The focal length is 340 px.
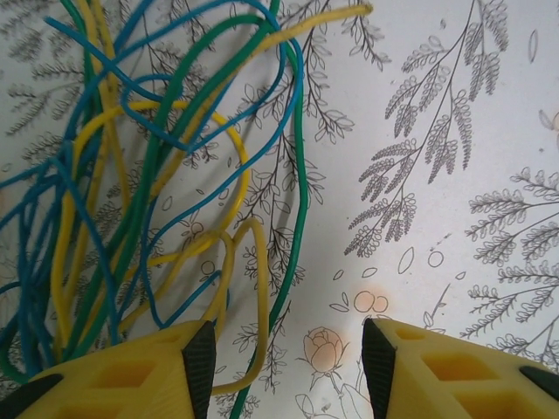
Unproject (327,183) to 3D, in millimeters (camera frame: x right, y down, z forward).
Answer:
(17, -10, 132)

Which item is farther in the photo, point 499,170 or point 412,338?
point 499,170

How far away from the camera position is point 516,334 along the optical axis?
13.2cm

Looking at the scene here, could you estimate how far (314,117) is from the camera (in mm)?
130

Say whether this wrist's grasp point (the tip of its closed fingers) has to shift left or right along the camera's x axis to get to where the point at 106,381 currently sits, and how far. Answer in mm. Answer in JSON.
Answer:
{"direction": "left", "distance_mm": 37}

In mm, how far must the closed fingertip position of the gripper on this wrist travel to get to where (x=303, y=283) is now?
43

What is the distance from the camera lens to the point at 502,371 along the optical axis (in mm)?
62

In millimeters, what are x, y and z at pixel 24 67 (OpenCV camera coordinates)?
(-105, -58, 137)

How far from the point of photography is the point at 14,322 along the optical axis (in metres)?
0.140

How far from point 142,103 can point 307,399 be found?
5.41 inches

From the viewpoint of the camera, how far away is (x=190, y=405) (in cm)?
7.4

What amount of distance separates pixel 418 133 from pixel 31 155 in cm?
15.6

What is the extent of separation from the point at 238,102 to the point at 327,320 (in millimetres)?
93

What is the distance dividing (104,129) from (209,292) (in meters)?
0.076

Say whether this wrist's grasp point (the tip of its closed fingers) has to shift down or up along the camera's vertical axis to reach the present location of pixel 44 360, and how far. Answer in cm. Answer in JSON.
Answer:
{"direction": "down", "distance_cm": 2.7}

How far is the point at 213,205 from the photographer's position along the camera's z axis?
0.136 meters

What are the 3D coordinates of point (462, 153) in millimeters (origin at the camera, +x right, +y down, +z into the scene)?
(68, -21, 127)

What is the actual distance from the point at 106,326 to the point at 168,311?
2.8 centimetres

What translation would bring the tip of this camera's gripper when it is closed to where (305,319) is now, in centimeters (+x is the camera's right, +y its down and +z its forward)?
(0.7, 1.0, 4.4)

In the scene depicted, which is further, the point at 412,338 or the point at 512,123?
the point at 512,123

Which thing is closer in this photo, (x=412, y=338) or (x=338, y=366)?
(x=412, y=338)

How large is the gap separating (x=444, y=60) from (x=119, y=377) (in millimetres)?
141

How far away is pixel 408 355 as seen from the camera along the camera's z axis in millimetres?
68

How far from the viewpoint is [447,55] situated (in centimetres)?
12.5

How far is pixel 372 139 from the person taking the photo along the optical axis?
12.9 cm
